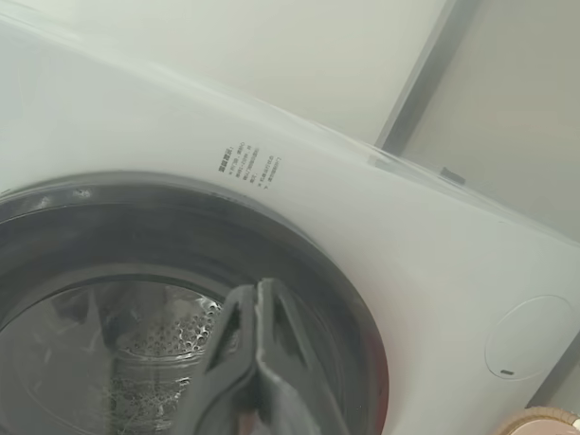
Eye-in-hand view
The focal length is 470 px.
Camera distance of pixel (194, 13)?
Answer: 89.7 cm.
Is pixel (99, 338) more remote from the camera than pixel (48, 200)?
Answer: Yep.
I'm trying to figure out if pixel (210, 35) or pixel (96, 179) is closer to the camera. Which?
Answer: Pixel (96, 179).
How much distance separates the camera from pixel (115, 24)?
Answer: 88.4 cm.
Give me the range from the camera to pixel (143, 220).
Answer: 33.2 cm.
